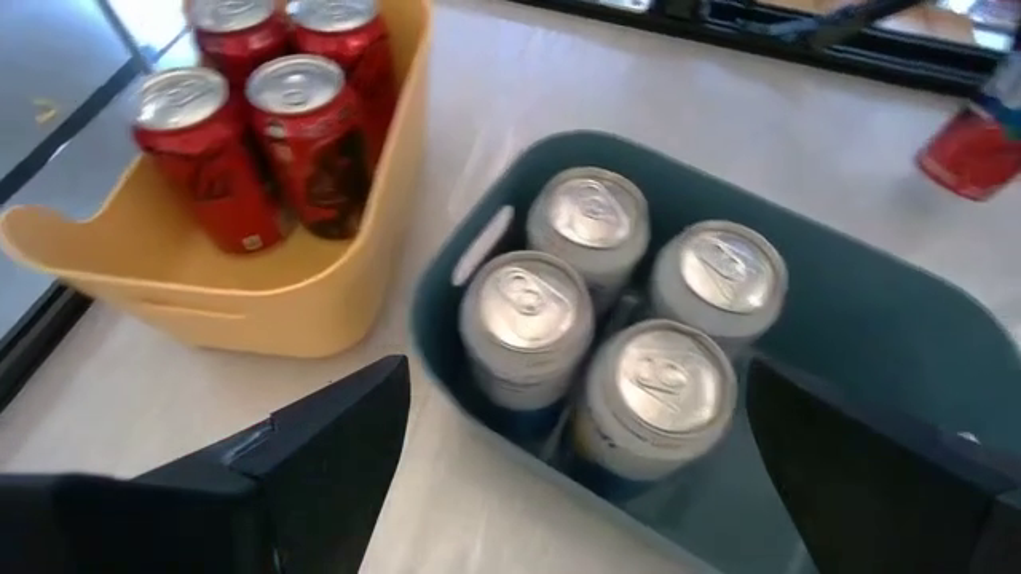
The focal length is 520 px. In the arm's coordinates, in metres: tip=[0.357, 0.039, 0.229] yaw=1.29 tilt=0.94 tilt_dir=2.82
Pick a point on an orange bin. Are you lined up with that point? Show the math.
Orange bin: at (289, 300)
Going straight down, the gripper lands at: (514, 543)
Offset right in the picture ≈ -0.116 m
Offset up in the picture ≈ 0.092 m
Picture right, in the arm's axes = (cos(yaw), sin(yaw)) = (cos(1.29), sin(1.29)) = (0.277, 0.961)
Picture up, in the arm's axes = (-sin(yaw), cos(yaw)) = (-0.961, 0.277)
Move = offset right × picture right + offset up × picture up = -0.116 × (0.277, 0.961) + 0.092 × (-0.961, 0.277) = (-0.121, -0.086) m
Target = tip + move = (0.357, 0.039) + (-0.121, -0.086) = (0.236, -0.047) m
Distance to move = √((-0.121)² + (-0.086)²) = 0.148 m
Lined up (within 0.02 m)? 0.148 ≥ 0.02, so no
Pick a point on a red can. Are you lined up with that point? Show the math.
Red can: at (243, 39)
Going straight down, the gripper lands at: (514, 543)
Offset right in the picture ≈ -0.186 m
Offset up in the picture ≈ 0.281 m
Picture right, in the arm's axes = (cos(yaw), sin(yaw)) = (cos(1.29), sin(1.29)) = (0.277, 0.961)
Picture up, in the arm's axes = (-sin(yaw), cos(yaw)) = (-0.961, 0.277)
Move = offset right × picture right + offset up × picture up = -0.186 × (0.277, 0.961) + 0.281 × (-0.961, 0.277) = (-0.322, -0.101) m
Target = tip + move = (0.357, 0.039) + (-0.322, -0.101) = (0.035, -0.062) m
Distance to move = √((-0.322)² + (-0.101)²) = 0.337 m
Lined up (within 0.02 m)? 0.337 ≥ 0.02, so no
